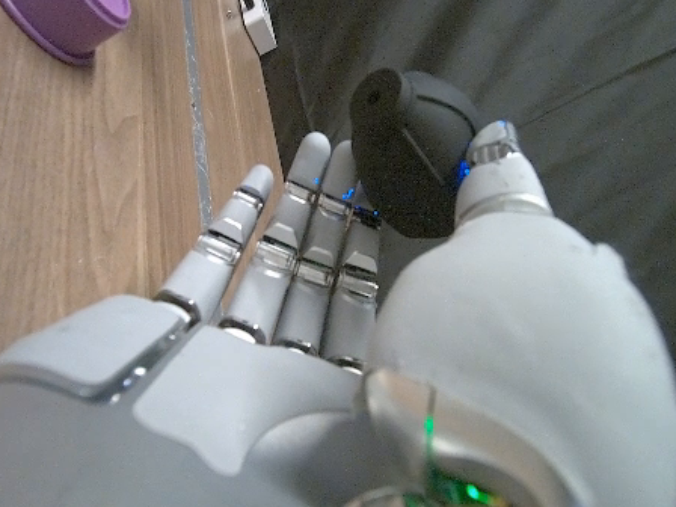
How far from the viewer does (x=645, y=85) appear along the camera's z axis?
21.08 inches

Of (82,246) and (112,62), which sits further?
(112,62)

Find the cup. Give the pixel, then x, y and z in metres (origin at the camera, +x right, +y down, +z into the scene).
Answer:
(70, 15), at (-0.144, -0.118, 0.179)

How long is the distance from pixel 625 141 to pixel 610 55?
0.144 metres

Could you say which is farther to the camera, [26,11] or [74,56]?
[74,56]

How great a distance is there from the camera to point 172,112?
0.304m

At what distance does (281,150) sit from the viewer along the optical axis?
0.651 metres

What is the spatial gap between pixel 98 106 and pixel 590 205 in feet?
1.940

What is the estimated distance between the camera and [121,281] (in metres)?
0.184

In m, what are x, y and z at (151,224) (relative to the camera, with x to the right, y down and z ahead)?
(-0.127, -0.018, 0.224)

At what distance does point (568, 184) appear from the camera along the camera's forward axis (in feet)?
1.692

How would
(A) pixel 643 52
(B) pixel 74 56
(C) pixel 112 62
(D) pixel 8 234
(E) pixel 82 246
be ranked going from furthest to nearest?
(A) pixel 643 52 > (C) pixel 112 62 > (B) pixel 74 56 > (E) pixel 82 246 > (D) pixel 8 234

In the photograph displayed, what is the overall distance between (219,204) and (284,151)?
1.115 feet

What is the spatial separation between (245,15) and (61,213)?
27.08 inches

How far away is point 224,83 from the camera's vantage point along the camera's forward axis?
0.470m

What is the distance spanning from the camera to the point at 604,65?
558mm

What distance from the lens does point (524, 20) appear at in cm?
60.9

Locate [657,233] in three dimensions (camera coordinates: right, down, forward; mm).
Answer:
(430, -24, 472)
